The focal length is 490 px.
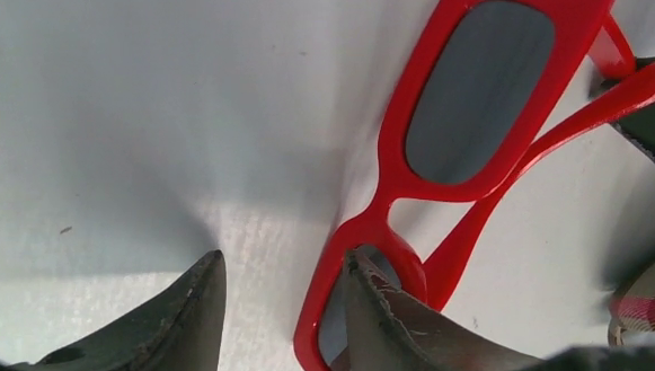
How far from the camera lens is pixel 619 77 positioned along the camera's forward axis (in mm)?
177

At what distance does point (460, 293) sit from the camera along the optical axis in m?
0.209

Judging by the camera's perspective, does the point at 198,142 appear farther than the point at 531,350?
No

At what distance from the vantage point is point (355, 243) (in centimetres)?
14.7

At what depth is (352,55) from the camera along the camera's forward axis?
0.138 m

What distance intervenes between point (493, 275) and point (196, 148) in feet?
0.471

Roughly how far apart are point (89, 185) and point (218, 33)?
5.1cm

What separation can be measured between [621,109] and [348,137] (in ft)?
0.256

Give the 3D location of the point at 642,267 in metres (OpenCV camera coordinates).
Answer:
(0.164, 0.043, 0.264)

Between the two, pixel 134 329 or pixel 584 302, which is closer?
pixel 134 329

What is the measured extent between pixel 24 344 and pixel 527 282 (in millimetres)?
202

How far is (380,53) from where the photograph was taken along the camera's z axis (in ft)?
0.465

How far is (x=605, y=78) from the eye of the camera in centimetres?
18.4

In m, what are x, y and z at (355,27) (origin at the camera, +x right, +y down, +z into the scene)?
(0.007, -0.043, 0.135)

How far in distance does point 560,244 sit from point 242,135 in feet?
0.526

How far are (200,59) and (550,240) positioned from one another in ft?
0.564

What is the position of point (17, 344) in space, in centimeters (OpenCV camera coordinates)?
(-9.1, 4.6, 13.2)

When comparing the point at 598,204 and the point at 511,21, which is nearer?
the point at 511,21

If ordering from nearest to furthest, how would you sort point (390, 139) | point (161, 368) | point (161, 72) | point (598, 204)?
point (161, 368), point (161, 72), point (390, 139), point (598, 204)

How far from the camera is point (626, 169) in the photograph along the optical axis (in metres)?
0.218

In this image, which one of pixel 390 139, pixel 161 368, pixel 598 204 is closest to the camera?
pixel 161 368

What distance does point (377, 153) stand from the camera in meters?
0.157

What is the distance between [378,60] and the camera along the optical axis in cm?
14.2
